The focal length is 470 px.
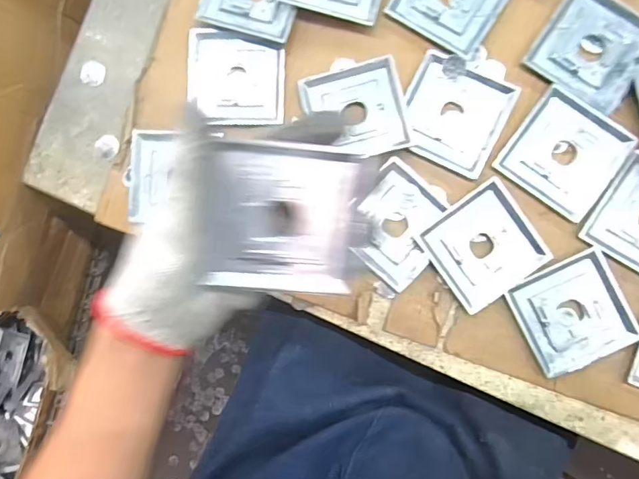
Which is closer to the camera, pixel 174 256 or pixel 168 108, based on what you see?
pixel 174 256

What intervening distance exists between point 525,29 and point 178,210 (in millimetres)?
368

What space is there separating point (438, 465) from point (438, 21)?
42.1 centimetres

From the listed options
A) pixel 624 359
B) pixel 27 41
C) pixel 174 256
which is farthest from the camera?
pixel 27 41

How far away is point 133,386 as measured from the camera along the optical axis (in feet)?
0.983

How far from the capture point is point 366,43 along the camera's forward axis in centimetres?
44.5

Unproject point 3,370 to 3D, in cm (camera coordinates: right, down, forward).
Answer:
(-55.9, 23.2, 80.3)

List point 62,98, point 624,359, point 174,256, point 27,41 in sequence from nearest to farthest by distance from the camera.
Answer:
1. point 174,256
2. point 624,359
3. point 62,98
4. point 27,41

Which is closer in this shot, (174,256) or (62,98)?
(174,256)

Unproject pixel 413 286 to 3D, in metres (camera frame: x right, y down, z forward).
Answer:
(0.087, 0.044, 0.433)

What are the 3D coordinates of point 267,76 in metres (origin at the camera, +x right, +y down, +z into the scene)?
(-0.050, -0.157, 0.454)

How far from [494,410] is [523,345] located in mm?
79

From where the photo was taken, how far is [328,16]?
445mm

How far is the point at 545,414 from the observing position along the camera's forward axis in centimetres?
42.6

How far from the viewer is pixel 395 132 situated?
43.1 cm

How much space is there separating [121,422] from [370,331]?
0.230 meters

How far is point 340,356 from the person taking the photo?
49.3cm

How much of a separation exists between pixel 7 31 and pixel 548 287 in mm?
620

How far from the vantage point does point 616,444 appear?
418 mm

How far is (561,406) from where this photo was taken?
0.423 m

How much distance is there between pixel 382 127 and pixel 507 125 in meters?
0.112

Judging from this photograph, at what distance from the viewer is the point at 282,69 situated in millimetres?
451

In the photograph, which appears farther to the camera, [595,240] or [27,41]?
[27,41]
